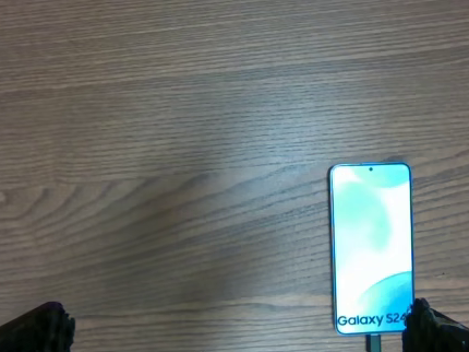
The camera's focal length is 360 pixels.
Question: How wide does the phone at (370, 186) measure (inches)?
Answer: 2.9 inches

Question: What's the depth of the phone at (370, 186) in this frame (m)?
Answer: 0.325 metres

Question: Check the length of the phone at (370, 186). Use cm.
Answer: 15.7 centimetres

